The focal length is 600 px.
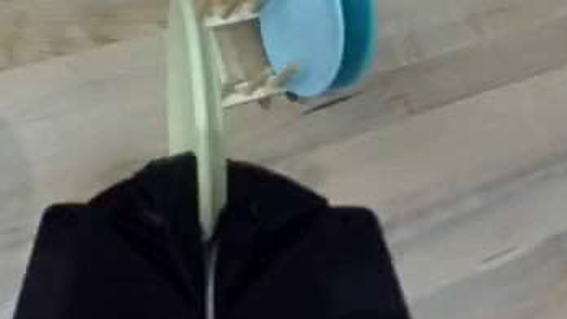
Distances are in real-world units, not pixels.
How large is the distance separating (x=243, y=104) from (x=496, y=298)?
0.273 metres

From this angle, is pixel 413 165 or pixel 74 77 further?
pixel 413 165

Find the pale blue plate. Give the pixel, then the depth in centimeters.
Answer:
[302, 20], 45.6 centimeters

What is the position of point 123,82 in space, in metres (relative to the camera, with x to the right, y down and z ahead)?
(-0.131, -0.063, 0.473)

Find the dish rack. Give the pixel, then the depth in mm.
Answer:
(240, 52), 505 mm

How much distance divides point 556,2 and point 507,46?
76mm

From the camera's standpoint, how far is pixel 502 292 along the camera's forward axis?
1.802 ft

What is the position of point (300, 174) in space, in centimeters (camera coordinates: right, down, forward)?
(1.3, 1.3, 50.9)

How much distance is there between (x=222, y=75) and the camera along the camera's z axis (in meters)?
0.491

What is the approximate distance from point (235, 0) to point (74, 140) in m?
0.180

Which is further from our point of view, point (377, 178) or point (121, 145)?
point (377, 178)

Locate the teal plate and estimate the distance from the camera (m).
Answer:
[351, 5], 0.431 m

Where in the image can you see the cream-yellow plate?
(191,88)

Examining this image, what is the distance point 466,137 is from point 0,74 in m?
0.405

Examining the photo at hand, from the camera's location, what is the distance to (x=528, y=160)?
0.577m

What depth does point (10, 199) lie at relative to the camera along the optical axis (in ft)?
1.425

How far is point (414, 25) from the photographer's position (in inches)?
22.16

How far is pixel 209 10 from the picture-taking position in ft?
1.611

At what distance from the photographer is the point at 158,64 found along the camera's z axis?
1.583 feet

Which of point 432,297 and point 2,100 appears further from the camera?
point 432,297

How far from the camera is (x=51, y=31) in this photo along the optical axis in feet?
1.510
